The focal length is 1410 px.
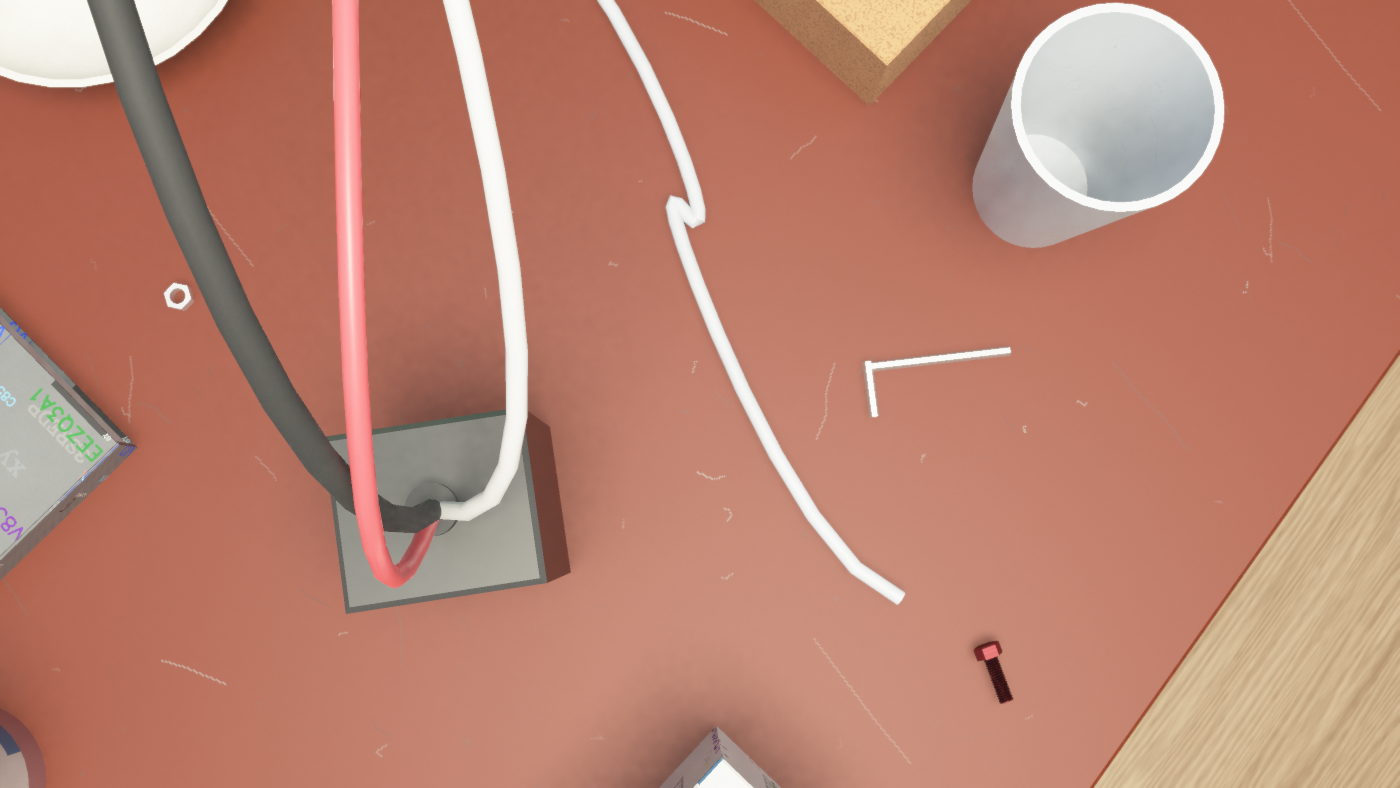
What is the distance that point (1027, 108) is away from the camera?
0.544 metres

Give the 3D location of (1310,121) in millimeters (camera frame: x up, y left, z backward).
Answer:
(113, -252, -584)

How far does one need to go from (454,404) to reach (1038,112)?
0.259 meters

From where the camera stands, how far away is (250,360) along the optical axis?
28.0 centimetres

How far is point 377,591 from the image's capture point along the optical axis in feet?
1.512

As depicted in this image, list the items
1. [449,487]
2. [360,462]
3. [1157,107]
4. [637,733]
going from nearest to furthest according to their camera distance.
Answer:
[360,462], [449,487], [1157,107], [637,733]

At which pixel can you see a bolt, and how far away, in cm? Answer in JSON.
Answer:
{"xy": [994, 669], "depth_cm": 55.5}

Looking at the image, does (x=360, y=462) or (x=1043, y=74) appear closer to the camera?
(x=360, y=462)

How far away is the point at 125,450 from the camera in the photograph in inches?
21.96

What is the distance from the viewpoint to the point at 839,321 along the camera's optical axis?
0.574 meters

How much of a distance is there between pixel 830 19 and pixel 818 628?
23.7 cm

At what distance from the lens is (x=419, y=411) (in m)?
0.569

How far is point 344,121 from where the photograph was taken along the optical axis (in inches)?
11.95

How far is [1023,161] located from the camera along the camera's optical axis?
1.540 feet

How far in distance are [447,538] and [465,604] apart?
0.106 meters

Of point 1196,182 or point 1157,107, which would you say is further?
point 1196,182

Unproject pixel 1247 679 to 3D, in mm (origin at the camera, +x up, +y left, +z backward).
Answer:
(-296, -567, -1466)

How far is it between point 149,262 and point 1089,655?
41.0cm
